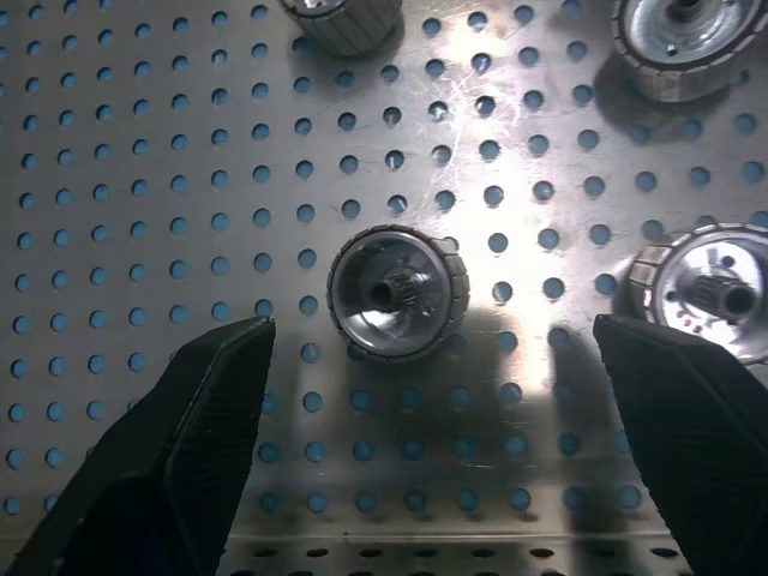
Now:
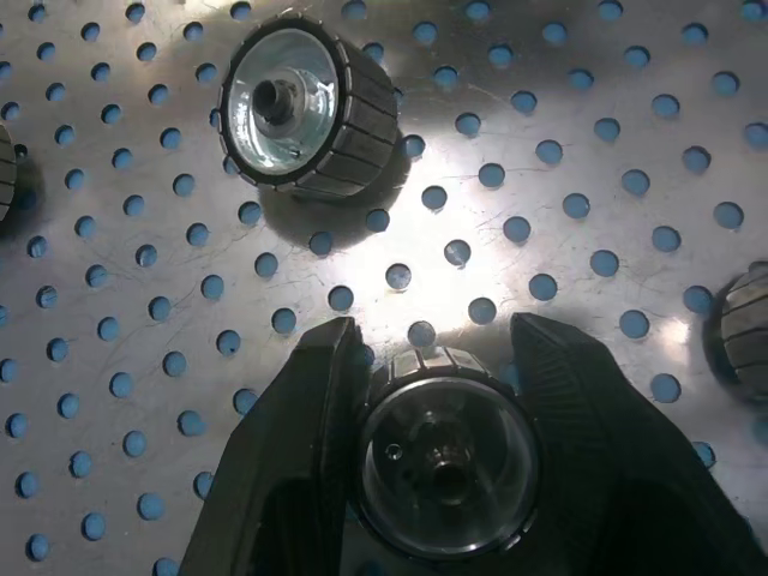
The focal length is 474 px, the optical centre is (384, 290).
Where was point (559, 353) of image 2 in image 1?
on the gripper
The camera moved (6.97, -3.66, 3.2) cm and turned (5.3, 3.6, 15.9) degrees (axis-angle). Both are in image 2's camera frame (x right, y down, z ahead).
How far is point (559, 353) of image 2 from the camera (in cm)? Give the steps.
In image 1: it moves with the camera, so can't triangulate
Depth by eye ≈ 8.7 cm
